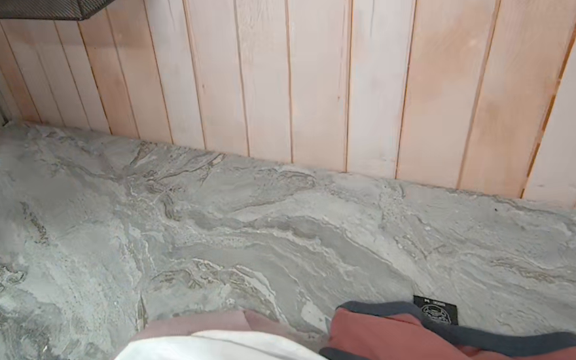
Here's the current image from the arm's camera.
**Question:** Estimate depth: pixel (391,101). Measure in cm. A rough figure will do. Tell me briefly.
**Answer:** Its depth is about 58 cm.

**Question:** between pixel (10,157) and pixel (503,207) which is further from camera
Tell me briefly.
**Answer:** Pixel (10,157).

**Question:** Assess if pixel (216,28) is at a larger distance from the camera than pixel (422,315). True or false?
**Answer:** true

